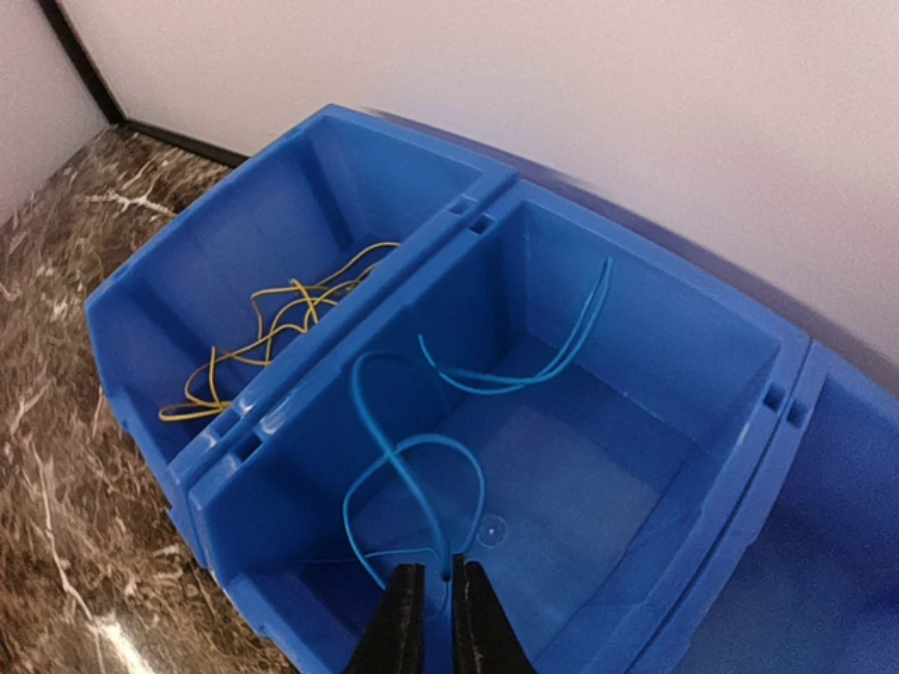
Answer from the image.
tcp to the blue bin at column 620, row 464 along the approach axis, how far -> 13.1 cm
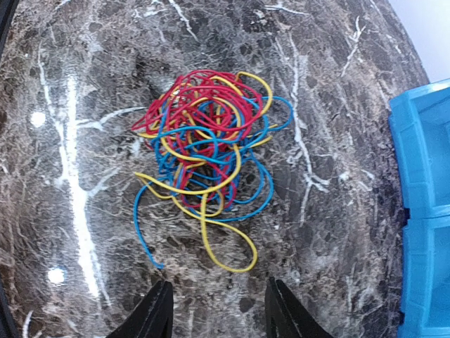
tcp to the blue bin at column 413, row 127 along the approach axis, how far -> 15.6 cm
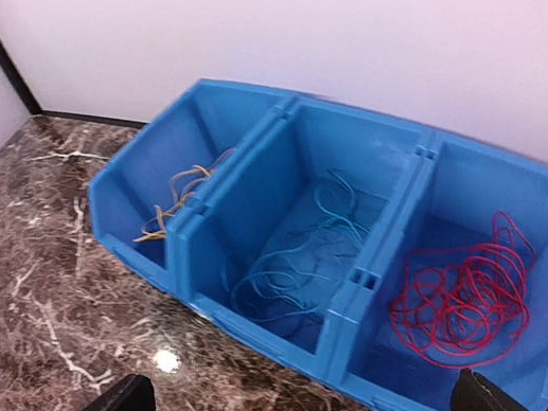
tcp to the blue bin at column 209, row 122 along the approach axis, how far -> 41.5 cm
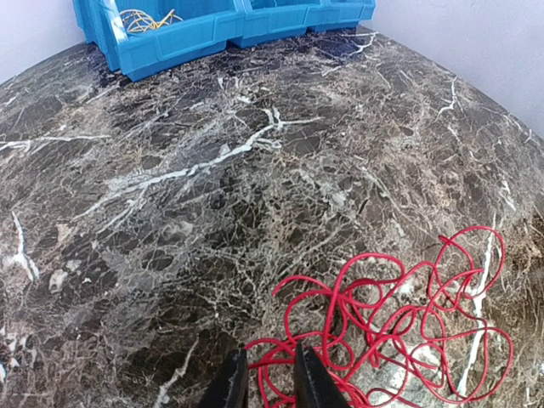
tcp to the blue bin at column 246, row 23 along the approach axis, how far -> 29.9 cm
